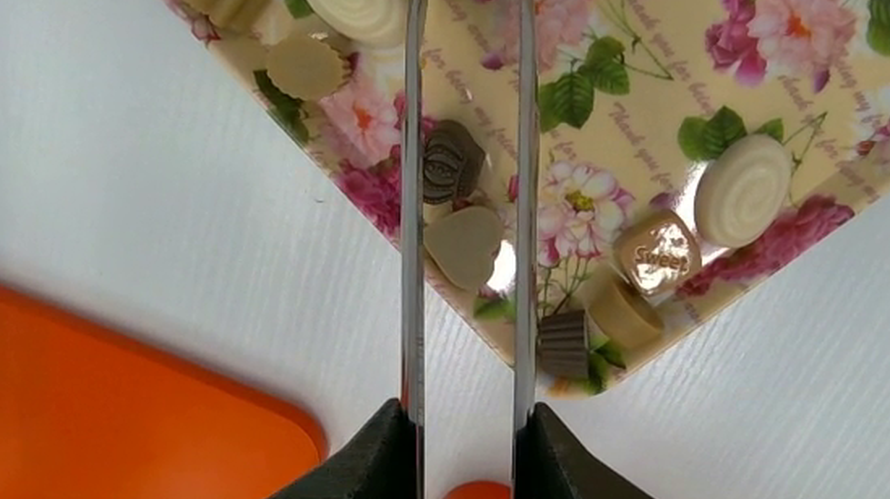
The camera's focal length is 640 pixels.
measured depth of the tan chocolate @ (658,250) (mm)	218
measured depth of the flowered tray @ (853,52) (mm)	198
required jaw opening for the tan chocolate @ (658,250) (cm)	2.6
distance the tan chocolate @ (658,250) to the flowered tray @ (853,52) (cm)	8.5
